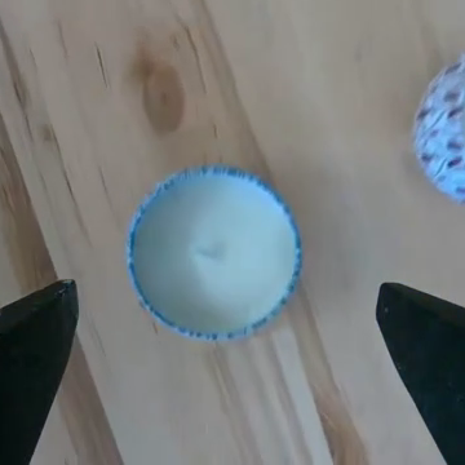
The real-world width of the small round tealight cup at pixel 212,246 is close to 2.4 inches.
